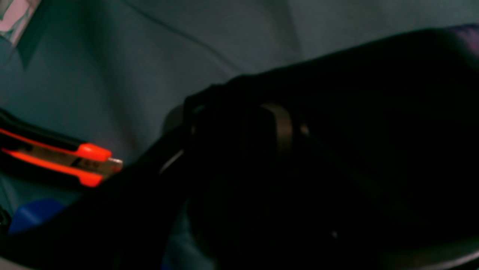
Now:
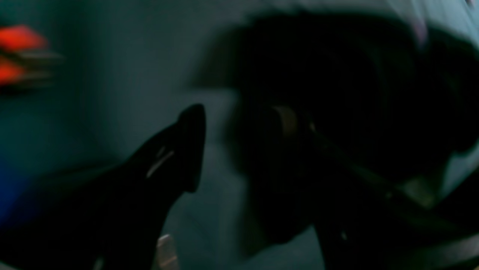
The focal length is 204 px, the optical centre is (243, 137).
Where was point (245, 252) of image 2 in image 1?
out of view
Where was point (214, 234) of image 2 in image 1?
out of view
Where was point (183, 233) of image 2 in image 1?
out of view
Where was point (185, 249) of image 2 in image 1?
out of view
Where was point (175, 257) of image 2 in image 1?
out of view
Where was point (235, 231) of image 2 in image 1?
out of view
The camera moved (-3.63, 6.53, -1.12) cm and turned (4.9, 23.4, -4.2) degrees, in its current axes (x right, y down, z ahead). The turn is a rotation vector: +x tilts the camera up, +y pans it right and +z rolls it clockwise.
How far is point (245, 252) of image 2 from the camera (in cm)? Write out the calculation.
In image 1: out of view, so can't triangulate
Depth ≈ 17.2 cm
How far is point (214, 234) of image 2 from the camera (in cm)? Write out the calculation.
In image 1: out of view, so can't triangulate
Depth ≈ 16.1 cm
